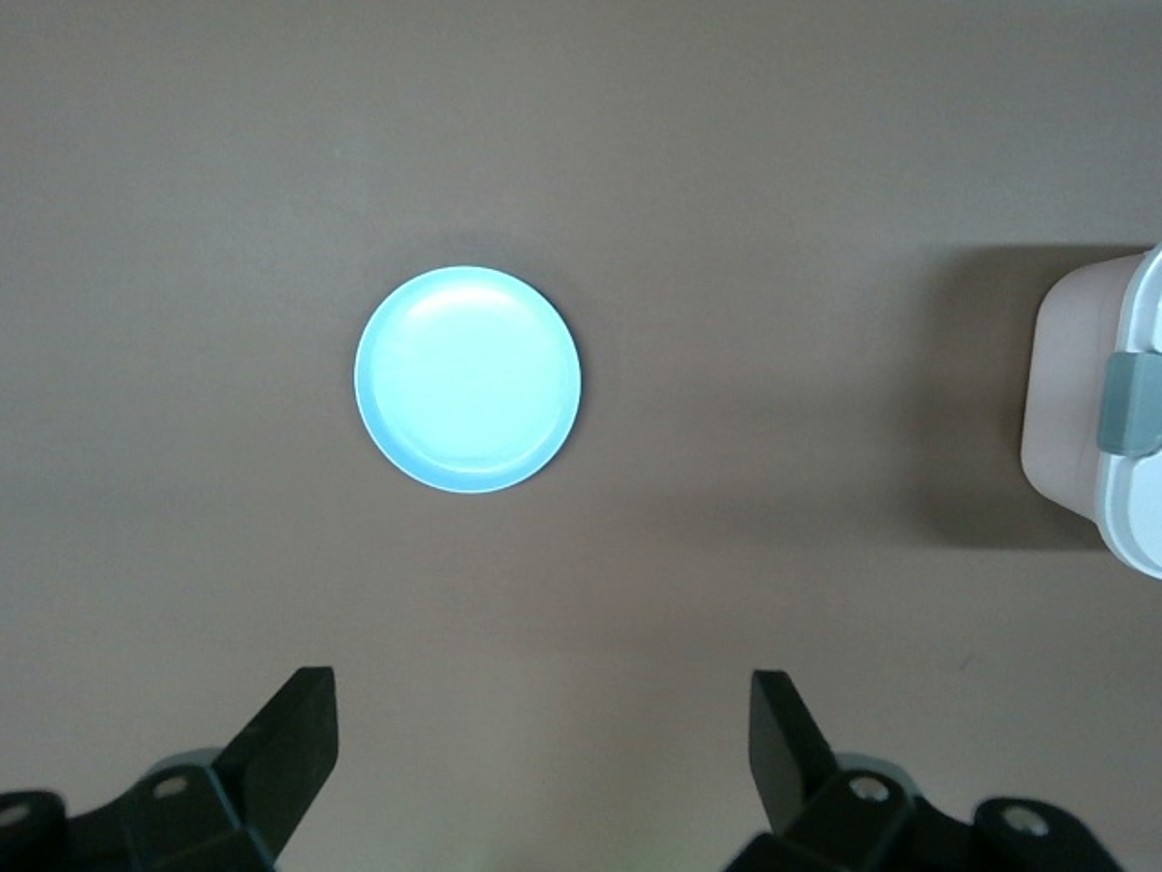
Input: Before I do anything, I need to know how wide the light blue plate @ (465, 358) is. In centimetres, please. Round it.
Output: Something like 19 centimetres.
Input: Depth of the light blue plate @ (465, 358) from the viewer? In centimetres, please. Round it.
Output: Close to 59 centimetres.
